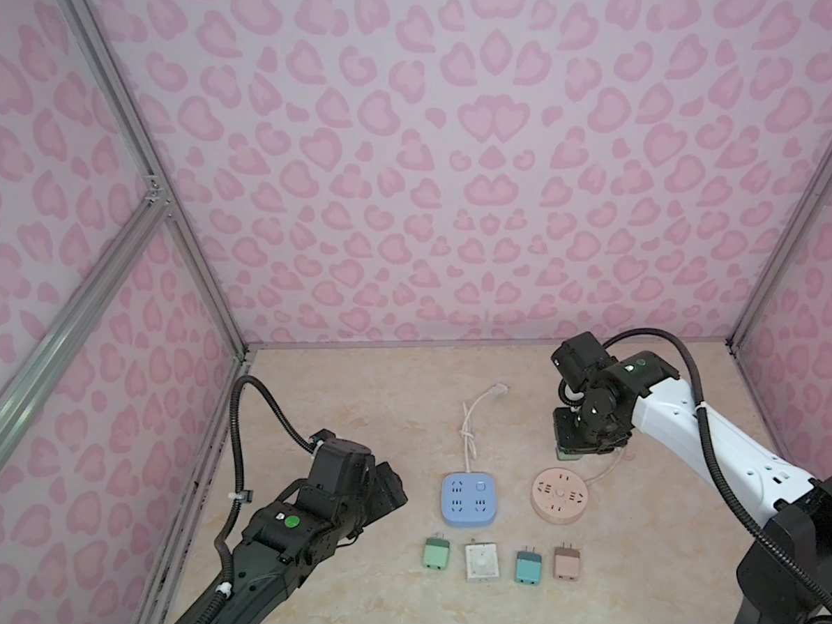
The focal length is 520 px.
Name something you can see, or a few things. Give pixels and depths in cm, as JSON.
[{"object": "teal plug adapter", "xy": [528, 569], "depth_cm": 87.2}, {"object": "white plug adapter", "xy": [483, 562], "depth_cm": 87.1}, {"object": "blue square power strip", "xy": [470, 500], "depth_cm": 93.9}, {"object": "white power strip cable", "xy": [498, 388], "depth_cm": 111.5}]
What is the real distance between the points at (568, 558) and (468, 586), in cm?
17.6
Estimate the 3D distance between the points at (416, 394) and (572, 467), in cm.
37.1
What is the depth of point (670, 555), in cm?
91.2
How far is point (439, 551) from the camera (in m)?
0.894
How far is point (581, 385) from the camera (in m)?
0.661
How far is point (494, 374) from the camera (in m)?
1.179
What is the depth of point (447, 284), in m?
1.140
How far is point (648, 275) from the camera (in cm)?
112.8
